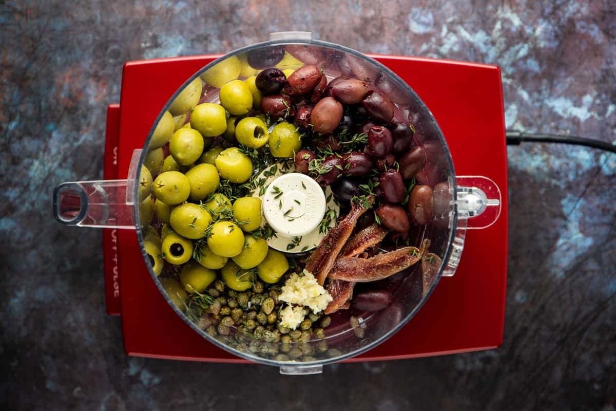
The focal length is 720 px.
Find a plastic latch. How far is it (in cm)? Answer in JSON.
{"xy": [290, 36], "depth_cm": 42.4}
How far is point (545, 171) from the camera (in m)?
0.57
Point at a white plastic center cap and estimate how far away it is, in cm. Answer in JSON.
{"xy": [293, 204], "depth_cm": 42.1}
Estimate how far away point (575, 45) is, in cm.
56.6
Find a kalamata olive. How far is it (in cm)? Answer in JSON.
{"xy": [421, 204], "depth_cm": 41.7}
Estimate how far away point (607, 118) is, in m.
0.57
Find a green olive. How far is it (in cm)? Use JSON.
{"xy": [190, 220], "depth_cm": 40.2}
